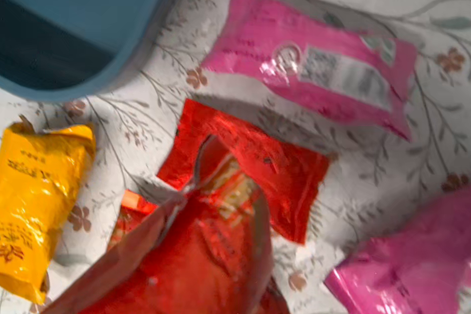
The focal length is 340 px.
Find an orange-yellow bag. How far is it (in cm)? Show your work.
Position in the image: (44, 162)
Edges: (0, 285), (53, 131)
Size in pixels = √((53 - 0)² + (285 - 131)²) = 163 px
Physical size ≈ 9.6 cm
Distance = focal length · physical size / size in pixels = 340 · 9.6 / 163 = 20.0 cm
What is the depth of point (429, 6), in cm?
21.8
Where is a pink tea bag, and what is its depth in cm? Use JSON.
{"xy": [341, 72], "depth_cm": 17.2}
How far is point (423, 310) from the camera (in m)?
0.180
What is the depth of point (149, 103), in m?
0.235
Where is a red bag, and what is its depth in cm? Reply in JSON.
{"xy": [285, 168], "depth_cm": 20.3}
